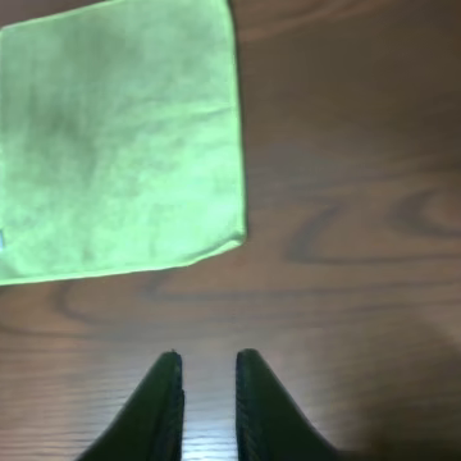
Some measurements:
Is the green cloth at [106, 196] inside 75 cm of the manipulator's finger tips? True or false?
true

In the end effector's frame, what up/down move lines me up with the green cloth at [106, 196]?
down by 7.3 cm

